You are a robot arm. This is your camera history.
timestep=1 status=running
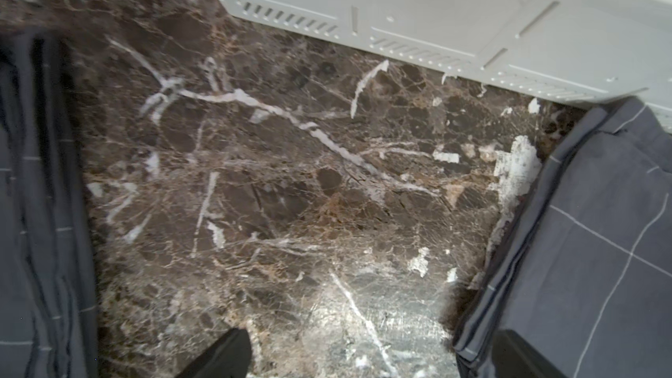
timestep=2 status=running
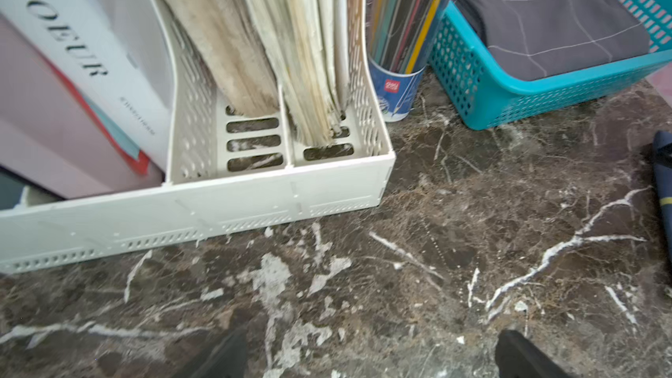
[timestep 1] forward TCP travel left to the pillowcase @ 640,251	89mm
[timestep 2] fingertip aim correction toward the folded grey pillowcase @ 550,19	223mm to the right, then 120mm up
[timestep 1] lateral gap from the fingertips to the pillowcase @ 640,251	193mm to the right
